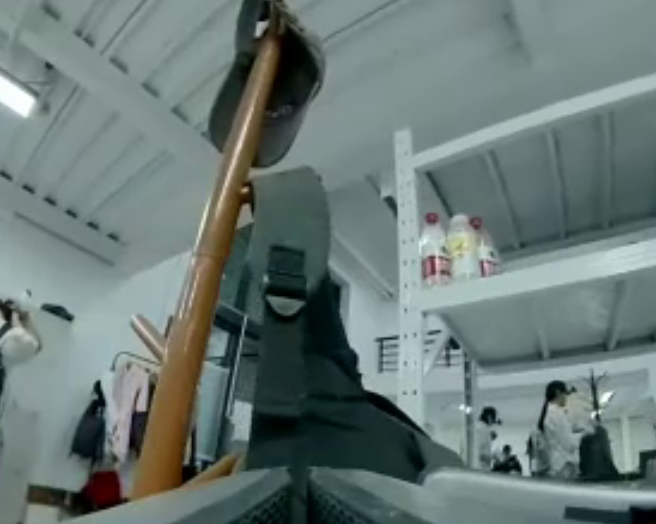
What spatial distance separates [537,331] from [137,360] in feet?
11.13

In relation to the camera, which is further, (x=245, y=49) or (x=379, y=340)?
(x=379, y=340)

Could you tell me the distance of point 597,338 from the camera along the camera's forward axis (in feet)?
3.04

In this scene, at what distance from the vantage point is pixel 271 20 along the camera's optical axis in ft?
1.57

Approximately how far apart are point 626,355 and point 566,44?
1432 millimetres

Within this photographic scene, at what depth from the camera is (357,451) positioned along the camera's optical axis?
0.27 meters

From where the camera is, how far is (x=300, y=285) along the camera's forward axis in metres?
0.23

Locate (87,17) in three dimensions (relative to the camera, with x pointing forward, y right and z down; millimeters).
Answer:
(1482, -1217, -1318)

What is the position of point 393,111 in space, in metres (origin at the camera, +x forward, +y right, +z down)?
(1.970, 0.374, -0.848)

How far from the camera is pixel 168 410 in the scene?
0.736 ft

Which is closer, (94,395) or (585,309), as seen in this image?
(585,309)

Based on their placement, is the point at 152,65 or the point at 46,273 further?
the point at 46,273

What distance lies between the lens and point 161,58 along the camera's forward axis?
174.5cm

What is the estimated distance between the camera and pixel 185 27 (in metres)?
1.60

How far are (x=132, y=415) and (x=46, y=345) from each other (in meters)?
1.01

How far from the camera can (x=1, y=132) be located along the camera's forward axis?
6.845 feet

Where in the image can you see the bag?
(310,403)

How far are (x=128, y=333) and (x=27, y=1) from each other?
2.98 metres
